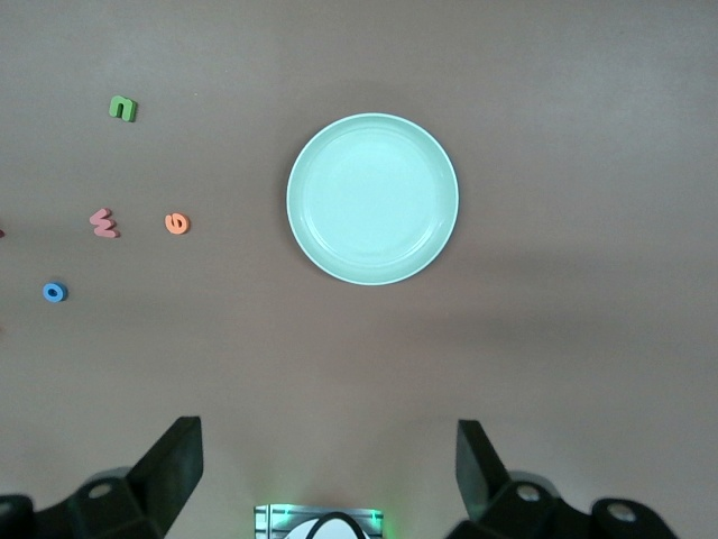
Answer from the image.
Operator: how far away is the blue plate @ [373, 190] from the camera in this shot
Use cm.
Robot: Depth: 52.0 cm.
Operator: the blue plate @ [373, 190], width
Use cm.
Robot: My estimate is 19.7 cm.
